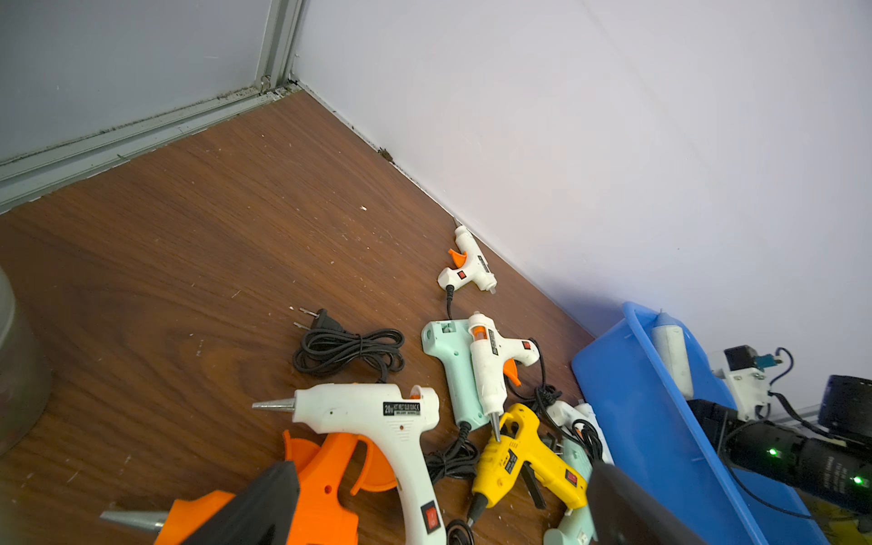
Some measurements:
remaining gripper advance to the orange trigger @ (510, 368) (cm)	21
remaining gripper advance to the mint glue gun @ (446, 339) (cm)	21
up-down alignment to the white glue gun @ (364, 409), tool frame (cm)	7 down
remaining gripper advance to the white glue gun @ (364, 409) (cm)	9
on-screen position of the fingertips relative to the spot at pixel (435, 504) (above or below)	above
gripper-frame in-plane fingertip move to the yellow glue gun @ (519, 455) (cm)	8 to the right; 18 down
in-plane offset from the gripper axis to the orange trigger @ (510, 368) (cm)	8 to the right; 14 down
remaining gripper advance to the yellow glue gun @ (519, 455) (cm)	14
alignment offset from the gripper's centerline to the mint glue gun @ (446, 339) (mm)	11 to the right; 101 down
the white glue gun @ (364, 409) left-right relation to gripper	left
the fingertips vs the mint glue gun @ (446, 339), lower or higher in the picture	lower
